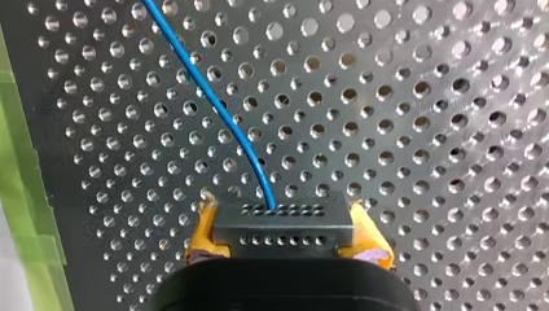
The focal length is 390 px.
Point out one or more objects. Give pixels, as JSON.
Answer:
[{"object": "blue cable", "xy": [218, 105]}, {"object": "connector", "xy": [285, 240]}]

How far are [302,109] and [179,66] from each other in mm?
80

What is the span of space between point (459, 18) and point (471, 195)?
0.10m

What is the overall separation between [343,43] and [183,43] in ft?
0.31

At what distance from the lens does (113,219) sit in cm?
29.1

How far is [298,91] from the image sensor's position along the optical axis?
23.3 centimetres

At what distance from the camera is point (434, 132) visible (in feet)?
0.75

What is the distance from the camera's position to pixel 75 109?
263 millimetres

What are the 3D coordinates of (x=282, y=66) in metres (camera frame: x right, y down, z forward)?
(0.004, -0.059, 0.231)

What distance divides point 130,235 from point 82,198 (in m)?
0.04

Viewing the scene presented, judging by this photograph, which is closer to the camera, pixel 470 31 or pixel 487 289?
pixel 470 31

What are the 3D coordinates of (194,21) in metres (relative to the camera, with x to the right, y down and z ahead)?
(-0.048, -0.085, 0.229)

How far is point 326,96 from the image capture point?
23.1cm

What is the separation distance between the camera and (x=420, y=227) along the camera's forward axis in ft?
0.82

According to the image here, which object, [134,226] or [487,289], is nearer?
[487,289]

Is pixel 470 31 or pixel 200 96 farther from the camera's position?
pixel 200 96

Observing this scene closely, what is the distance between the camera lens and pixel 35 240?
1.017 feet

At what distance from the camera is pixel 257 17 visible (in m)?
0.22
